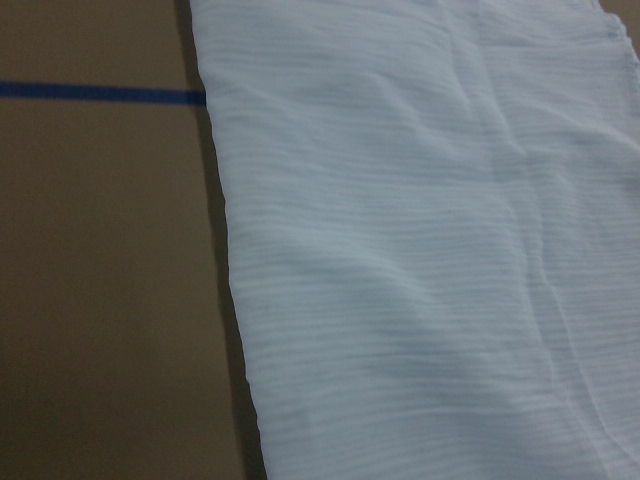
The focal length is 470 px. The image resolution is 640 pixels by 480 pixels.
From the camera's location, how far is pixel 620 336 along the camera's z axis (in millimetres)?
290

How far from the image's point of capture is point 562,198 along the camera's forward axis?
0.31 meters

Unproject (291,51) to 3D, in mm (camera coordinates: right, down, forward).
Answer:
(-18, -118, 286)

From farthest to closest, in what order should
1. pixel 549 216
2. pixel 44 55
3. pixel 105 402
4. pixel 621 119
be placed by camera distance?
pixel 621 119 > pixel 549 216 > pixel 44 55 > pixel 105 402

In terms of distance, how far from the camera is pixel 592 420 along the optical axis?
0.26 meters

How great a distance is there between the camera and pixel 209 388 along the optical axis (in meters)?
0.22

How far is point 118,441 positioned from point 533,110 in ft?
1.07

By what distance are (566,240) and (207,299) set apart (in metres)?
0.23

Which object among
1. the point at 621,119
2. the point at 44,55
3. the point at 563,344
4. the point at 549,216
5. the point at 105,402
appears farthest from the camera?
the point at 621,119

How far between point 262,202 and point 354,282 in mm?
65

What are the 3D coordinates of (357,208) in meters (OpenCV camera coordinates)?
(0.021, -0.020, 0.266)

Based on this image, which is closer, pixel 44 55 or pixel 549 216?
pixel 44 55

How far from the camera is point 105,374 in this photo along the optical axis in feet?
0.68

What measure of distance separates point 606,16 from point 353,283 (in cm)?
35.7

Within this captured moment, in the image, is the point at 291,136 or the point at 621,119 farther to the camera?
the point at 621,119

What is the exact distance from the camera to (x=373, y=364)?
0.784 feet

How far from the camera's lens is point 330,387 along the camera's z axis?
9.09 inches

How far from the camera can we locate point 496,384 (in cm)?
25.4

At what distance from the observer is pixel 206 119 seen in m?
0.26

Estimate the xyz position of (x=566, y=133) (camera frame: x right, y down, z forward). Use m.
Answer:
(0.175, -0.078, 0.331)

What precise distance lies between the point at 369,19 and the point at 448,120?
0.09m

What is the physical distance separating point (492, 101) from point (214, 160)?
0.640 ft

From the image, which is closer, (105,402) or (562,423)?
(105,402)
